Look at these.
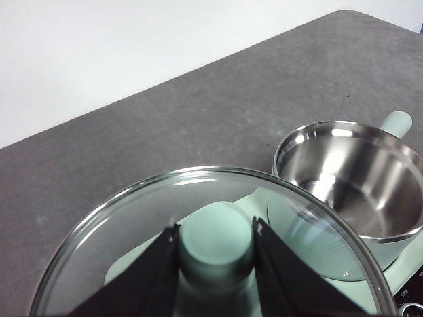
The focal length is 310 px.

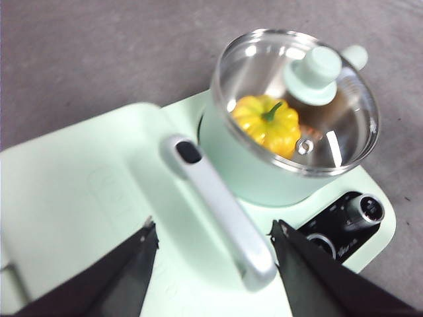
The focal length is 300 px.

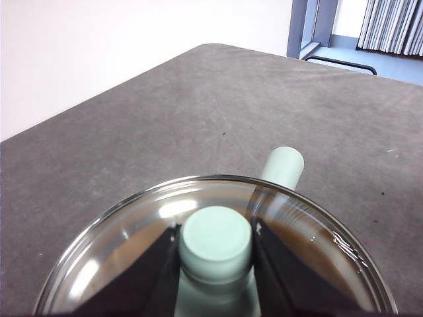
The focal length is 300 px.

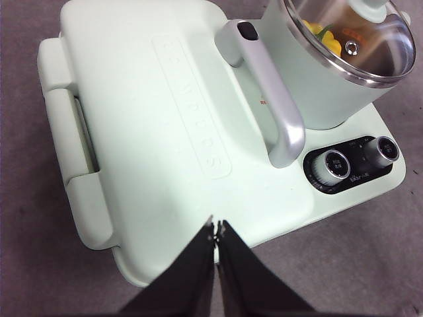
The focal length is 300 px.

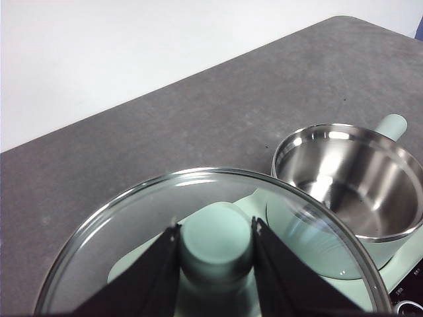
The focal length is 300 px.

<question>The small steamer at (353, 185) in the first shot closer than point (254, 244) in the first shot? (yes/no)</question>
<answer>No</answer>
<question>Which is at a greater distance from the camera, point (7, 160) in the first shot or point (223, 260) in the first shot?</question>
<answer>point (7, 160) in the first shot</answer>
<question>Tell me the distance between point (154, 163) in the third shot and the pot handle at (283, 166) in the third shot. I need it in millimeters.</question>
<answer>237</answer>
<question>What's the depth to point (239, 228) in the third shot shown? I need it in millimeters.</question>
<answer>114</answer>
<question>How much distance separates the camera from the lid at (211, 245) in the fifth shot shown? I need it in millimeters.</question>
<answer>104</answer>
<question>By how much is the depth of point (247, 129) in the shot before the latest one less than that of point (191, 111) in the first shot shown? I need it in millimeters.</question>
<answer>343</answer>
